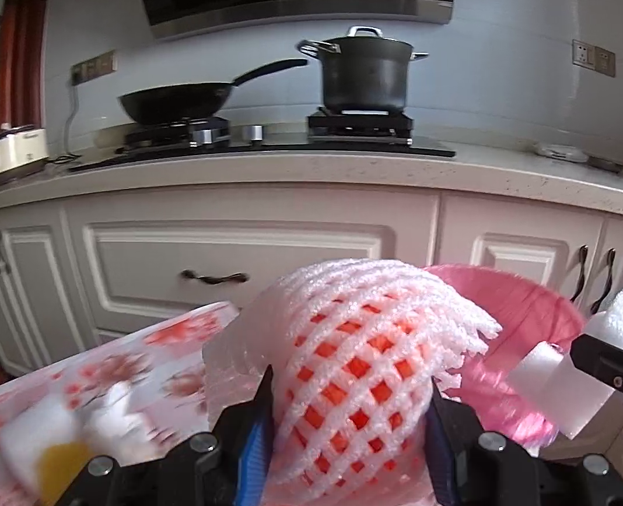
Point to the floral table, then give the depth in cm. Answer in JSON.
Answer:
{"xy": [132, 375], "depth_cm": 35.6}

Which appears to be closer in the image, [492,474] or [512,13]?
[492,474]

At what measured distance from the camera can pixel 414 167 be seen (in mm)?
460

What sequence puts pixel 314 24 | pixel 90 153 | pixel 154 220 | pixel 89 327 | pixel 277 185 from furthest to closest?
pixel 90 153
pixel 314 24
pixel 89 327
pixel 154 220
pixel 277 185

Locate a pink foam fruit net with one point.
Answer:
(362, 387)

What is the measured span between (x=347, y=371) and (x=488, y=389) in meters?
0.209

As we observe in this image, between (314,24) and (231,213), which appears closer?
(231,213)

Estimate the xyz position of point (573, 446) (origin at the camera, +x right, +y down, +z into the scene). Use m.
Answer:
(0.649, 0.475, 0.622)

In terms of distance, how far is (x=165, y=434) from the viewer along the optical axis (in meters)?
0.280

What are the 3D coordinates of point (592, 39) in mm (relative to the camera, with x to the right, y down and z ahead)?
(851, -716, 725)

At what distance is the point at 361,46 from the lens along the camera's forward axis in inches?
24.15

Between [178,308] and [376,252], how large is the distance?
0.393m

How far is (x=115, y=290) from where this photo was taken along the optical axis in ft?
2.264

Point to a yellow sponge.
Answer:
(59,466)

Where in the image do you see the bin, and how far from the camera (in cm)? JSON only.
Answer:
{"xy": [514, 334], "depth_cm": 42.1}

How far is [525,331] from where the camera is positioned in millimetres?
404

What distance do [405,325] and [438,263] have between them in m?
0.464

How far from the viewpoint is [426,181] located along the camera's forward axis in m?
0.463

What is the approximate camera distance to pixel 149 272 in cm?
64.8

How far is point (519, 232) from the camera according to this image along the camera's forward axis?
1.600 ft

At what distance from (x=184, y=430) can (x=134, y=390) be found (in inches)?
3.52
